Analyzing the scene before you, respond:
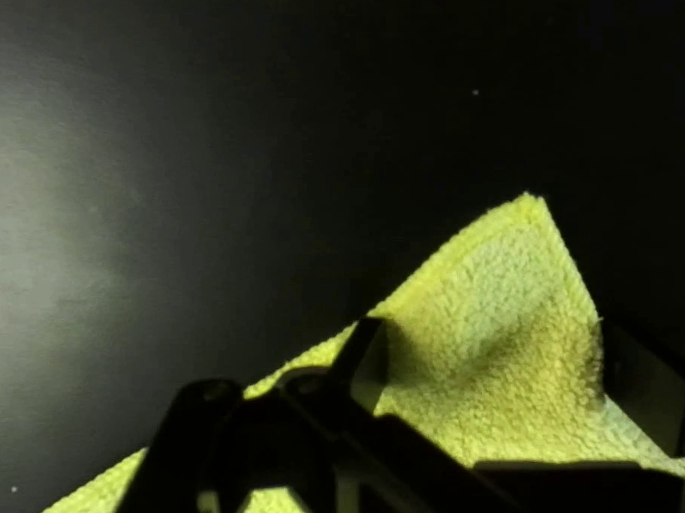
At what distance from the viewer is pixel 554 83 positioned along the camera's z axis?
0.144 metres

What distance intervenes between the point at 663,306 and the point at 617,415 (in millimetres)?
35

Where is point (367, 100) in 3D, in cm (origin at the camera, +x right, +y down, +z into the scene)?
(0.7, -4.2, 14.8)

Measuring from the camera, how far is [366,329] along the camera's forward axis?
14.6 cm

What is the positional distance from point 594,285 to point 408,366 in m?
0.059

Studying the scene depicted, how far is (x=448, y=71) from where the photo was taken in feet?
0.477

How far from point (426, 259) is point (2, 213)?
11.9 centimetres

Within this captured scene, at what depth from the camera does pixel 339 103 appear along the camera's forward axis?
0.490 ft

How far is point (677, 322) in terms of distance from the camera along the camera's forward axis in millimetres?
156

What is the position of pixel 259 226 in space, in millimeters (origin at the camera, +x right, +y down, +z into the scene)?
(-23, -9, 158)

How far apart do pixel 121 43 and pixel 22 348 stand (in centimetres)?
9.3

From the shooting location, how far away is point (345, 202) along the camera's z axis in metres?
0.155

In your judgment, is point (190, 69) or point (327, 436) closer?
point (327, 436)

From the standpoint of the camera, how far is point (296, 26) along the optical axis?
146mm

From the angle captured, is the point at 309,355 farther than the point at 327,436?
Yes

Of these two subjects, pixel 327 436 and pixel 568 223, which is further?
pixel 568 223

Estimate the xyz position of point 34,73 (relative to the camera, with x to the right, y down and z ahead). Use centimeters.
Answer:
(-8.0, -4.8, 15.3)

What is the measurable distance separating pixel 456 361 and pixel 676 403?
5.7 cm

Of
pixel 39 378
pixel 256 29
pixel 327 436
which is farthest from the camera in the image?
pixel 39 378

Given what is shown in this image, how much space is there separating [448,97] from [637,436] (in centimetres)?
11.2

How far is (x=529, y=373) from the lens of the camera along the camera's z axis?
0.513 feet

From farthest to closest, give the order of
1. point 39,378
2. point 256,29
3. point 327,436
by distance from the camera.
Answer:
1. point 39,378
2. point 256,29
3. point 327,436

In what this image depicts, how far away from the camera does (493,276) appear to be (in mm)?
152
